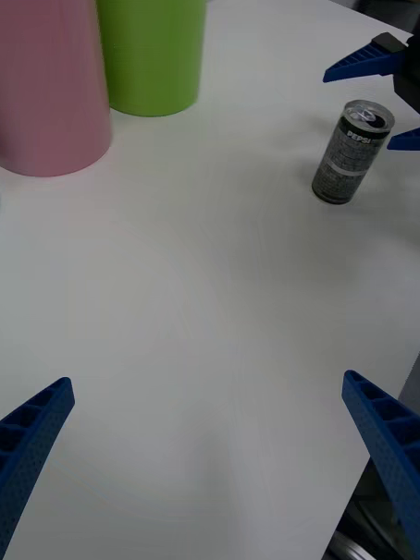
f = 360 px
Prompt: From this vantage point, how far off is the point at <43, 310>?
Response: 29.5cm

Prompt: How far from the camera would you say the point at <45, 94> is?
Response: 30.6cm

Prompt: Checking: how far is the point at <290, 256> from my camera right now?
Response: 38.1cm

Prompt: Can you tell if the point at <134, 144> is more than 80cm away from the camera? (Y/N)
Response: N

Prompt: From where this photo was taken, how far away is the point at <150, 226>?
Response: 36.7cm

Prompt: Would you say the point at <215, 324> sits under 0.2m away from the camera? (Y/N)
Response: N

